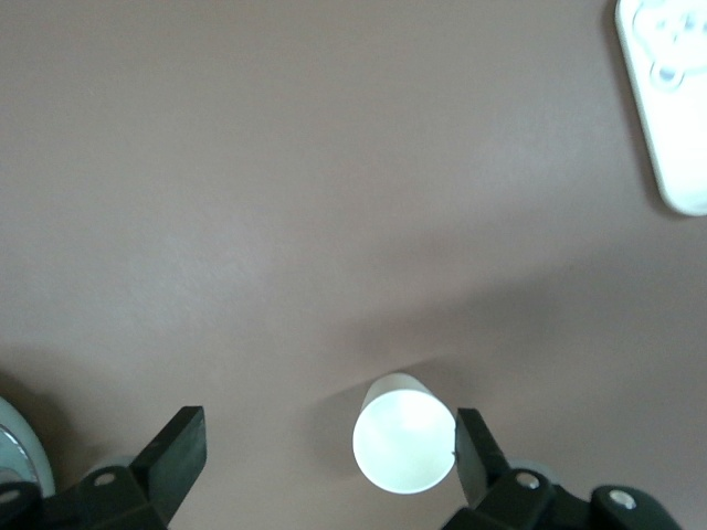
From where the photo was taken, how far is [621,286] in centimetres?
39.7

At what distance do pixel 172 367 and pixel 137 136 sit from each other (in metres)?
0.210

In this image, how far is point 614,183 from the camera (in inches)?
15.53

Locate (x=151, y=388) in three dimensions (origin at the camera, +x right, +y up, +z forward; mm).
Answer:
(-186, -107, 386)

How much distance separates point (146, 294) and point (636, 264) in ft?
1.483

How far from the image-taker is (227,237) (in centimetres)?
38.5

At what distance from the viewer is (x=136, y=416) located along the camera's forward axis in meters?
0.386

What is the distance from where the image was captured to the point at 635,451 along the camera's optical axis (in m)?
0.401

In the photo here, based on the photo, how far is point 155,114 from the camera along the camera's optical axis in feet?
1.246

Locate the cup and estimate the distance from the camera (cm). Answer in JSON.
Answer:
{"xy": [404, 448], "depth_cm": 31.4}

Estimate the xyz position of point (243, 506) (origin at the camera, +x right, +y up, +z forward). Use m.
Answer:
(-0.104, -0.218, 0.391)

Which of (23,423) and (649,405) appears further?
(649,405)

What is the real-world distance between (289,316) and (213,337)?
71 millimetres

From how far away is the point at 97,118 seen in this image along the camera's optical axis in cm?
37.8

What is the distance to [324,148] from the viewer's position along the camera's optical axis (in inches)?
15.17

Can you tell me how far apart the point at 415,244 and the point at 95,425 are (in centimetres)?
33.4
